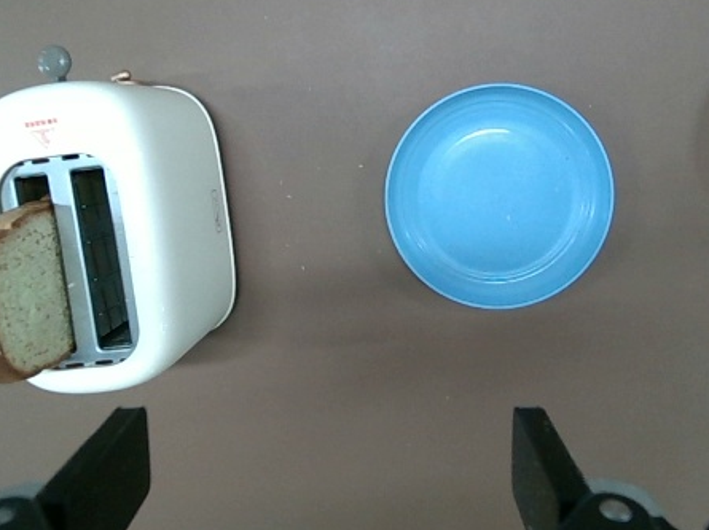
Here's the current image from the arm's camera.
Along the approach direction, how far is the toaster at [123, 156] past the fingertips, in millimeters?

259 millimeters.

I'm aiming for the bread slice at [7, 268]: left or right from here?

Left, that's it.

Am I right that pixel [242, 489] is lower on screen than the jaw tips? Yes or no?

Yes.

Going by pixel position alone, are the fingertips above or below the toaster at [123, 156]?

The fingertips appear below the toaster at [123, 156] in the image.

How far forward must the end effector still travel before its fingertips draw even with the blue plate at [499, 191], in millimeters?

Approximately 391 millimeters.

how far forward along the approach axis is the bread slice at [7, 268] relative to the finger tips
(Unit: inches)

8.3 inches ahead.

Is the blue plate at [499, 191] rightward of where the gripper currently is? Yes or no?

Yes

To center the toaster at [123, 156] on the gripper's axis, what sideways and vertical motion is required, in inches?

The gripper should go 6.2 inches left and 2.4 inches up.

